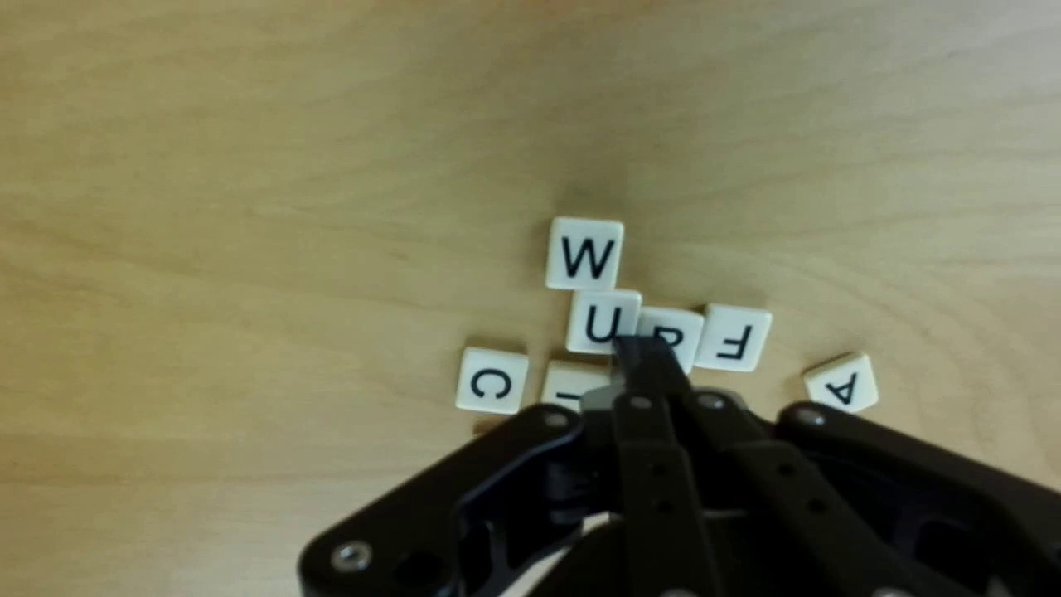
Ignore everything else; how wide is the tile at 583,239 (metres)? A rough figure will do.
0.02 metres
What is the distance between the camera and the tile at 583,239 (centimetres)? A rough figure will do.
15 centimetres
